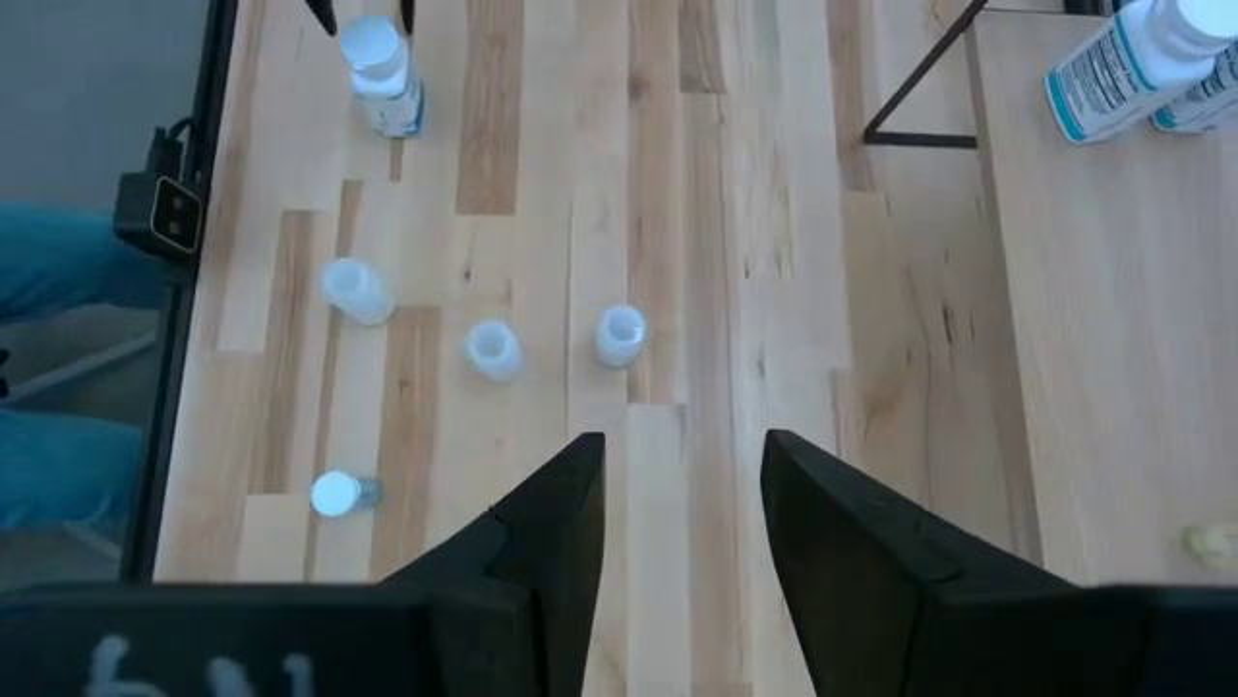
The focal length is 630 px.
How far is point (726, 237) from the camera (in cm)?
50.2
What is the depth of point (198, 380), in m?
0.448
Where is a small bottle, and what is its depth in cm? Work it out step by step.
Pixel: (389, 88)
Endpoints: (352, 89), (414, 65)
Apparent size = √((414 - 352)² + (89 - 65)²) = 66 px
True size ≈ 4.6 cm
Distance from the camera = focal length × true size / apparent size = 630 × 4.6 / 66 = 43.9 cm
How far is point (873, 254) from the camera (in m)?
0.508
